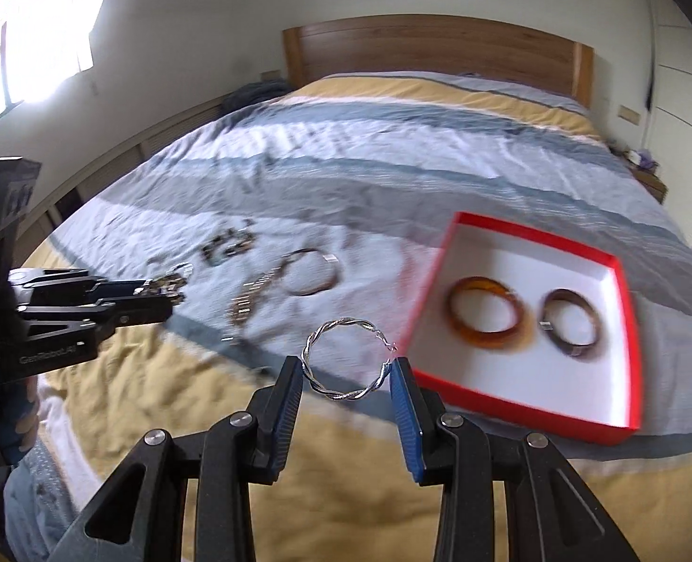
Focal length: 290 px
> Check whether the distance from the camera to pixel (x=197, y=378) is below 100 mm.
No.
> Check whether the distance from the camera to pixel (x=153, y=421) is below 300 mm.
Yes.
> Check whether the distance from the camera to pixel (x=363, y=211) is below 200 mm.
No.
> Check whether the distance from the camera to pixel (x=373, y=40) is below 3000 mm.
Yes.
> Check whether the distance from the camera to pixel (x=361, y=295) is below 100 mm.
No.
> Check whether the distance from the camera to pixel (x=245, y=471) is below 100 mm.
Yes.
